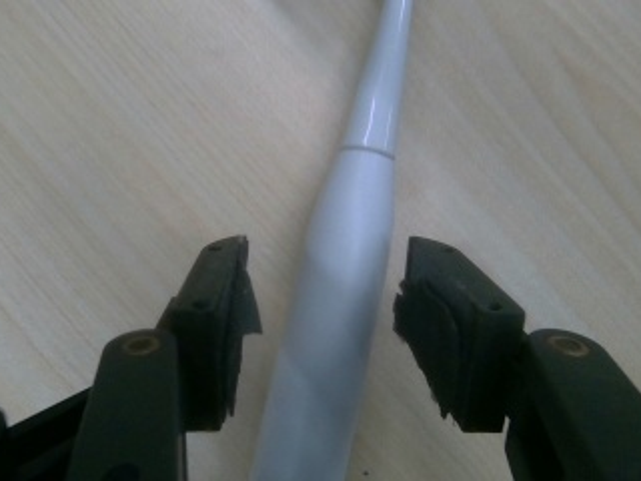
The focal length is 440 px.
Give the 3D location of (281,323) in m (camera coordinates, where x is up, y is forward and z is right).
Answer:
(-0.026, 0.135, -0.012)

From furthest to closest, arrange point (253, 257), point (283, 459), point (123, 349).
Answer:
point (253, 257) → point (283, 459) → point (123, 349)

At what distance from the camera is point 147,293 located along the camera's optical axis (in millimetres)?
131

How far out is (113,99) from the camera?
0.132 metres

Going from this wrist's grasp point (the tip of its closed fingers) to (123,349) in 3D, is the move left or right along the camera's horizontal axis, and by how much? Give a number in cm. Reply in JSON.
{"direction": "left", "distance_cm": 2.9}

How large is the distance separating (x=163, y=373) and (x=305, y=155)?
9.2 cm

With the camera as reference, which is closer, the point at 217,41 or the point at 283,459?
the point at 283,459

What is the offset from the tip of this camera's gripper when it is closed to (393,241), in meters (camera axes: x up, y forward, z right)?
(0.006, 0.026, 0.023)

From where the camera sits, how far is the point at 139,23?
134mm

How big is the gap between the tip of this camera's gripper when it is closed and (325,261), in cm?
0.7

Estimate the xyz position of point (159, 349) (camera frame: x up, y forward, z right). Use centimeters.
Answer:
(-1.7, 6.4, -2.5)

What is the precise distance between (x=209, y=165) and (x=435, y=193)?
7.2 cm

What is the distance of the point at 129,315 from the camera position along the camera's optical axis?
0.130 meters

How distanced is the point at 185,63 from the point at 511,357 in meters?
0.123

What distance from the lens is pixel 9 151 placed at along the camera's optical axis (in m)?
0.129

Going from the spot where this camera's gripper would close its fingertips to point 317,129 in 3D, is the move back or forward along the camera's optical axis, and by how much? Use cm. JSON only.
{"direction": "forward", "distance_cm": 2.6}

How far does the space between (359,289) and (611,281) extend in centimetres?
9.1

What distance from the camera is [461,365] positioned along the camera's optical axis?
0.249 ft

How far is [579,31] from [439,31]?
0.046 meters

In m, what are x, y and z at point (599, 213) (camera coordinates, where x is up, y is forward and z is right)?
(0.009, 0.146, 0.089)

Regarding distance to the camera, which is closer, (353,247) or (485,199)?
(353,247)

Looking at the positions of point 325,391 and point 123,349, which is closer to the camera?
point 123,349

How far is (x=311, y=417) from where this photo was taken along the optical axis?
0.374 feet

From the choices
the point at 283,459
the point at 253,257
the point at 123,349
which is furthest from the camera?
the point at 253,257

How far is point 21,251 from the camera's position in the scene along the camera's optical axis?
0.128 m

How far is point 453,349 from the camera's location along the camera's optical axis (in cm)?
7.8

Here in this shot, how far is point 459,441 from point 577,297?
5.9 centimetres
